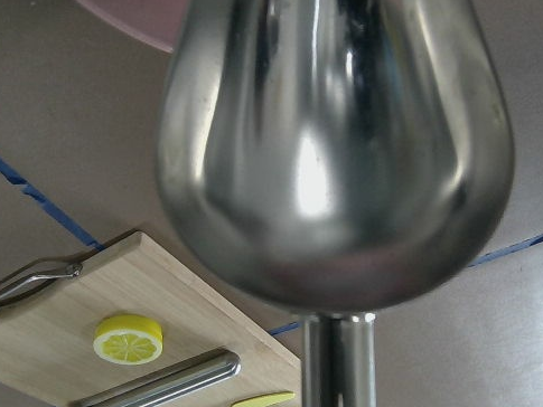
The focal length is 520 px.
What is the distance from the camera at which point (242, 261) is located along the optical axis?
0.099 m

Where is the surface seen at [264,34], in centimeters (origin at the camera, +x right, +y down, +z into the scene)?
(-0.1, -2.9, 9.0)

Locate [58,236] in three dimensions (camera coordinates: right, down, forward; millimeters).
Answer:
(-165, 26, 407)

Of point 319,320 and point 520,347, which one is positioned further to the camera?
point 520,347

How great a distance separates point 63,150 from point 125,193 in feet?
0.173

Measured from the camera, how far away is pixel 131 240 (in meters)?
0.407

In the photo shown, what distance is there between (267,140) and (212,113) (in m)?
0.013

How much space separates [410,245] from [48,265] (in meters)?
0.397

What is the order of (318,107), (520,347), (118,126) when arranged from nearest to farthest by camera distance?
(318,107), (118,126), (520,347)

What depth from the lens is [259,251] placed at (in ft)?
0.314

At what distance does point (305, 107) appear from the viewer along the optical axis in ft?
0.289

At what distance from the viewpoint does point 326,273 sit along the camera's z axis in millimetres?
93

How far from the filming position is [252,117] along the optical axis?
92 millimetres

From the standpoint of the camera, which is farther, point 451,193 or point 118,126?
point 118,126

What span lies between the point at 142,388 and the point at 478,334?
0.365 m

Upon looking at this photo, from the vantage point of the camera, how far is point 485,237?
0.363 ft

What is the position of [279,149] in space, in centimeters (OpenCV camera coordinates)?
(0.1, -0.9, 9.0)

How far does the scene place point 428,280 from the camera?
10.2 cm

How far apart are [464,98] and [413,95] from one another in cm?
1.5

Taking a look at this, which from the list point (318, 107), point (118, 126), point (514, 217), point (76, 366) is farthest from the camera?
point (76, 366)

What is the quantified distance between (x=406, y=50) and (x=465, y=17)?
0.026 m

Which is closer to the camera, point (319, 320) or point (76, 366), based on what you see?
point (319, 320)

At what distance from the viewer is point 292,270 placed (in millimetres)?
94
